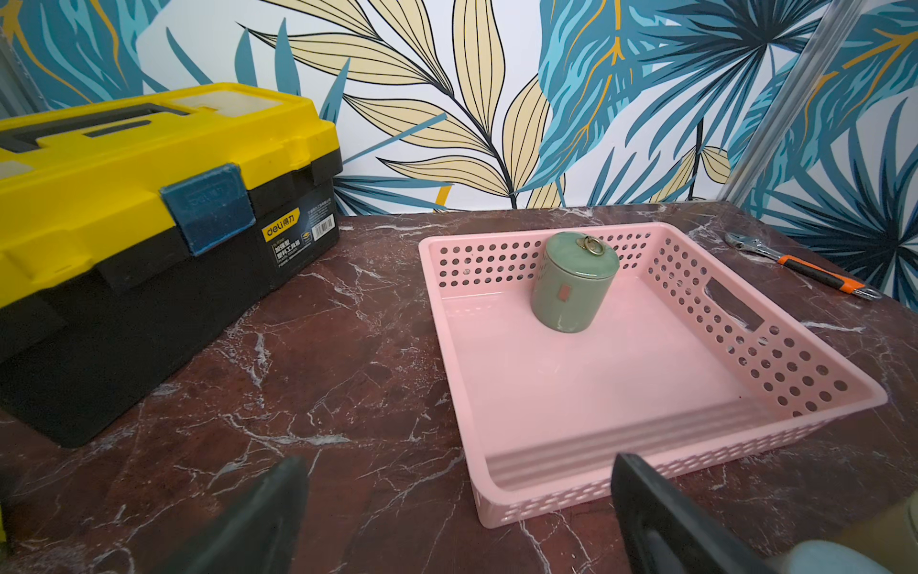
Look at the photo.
### You're trying to reach the yellow toolbox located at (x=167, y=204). Move left or right?
[1] right
[2] left
2

### can u tell if the olive canister is left or right of gripper
[1] left
[2] right
2

### How much left-right adjustment before the fingers are lined up with the pink basket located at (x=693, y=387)?
[1] right: 250 mm
[2] left: 250 mm
1

